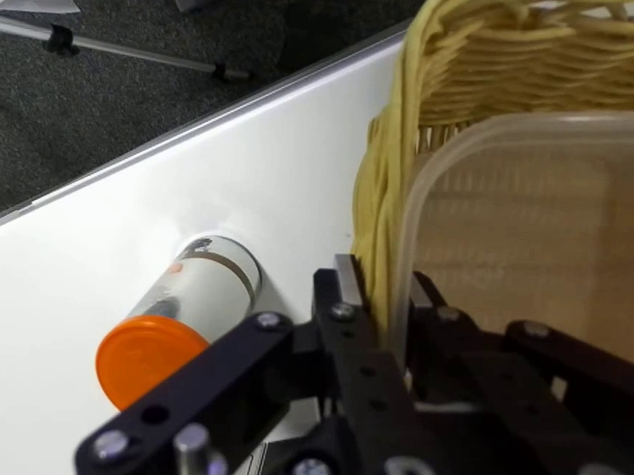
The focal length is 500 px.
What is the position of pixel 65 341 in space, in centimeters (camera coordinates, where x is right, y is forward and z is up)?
(-23.5, 44.0, -9.8)

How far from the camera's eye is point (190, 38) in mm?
1178

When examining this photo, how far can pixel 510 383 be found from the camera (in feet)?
0.329

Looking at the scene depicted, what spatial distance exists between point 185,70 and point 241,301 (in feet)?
3.359

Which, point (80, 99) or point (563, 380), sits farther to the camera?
point (80, 99)

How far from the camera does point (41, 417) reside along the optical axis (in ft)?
1.580

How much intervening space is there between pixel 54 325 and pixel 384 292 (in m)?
0.399

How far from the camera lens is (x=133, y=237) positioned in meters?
0.391

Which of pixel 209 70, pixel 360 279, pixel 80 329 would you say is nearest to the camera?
pixel 360 279

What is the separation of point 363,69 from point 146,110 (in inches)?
41.80

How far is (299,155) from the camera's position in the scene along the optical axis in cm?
35.4

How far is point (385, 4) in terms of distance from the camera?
111.8 cm

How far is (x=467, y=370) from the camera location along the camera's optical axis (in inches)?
4.15

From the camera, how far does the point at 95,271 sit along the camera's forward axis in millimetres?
408

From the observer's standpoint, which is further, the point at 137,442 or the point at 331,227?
the point at 331,227

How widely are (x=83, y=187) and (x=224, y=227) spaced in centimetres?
12.2

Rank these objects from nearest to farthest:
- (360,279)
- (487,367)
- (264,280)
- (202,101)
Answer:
1. (487,367)
2. (360,279)
3. (264,280)
4. (202,101)

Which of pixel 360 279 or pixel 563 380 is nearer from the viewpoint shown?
pixel 563 380

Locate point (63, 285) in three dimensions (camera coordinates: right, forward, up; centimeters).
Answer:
(-22.5, 41.7, -4.3)

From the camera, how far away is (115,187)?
376 mm

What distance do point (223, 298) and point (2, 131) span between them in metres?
1.334

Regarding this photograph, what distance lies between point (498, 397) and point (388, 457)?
0.098 feet

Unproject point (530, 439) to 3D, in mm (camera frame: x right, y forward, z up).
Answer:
(33, 83, -32)
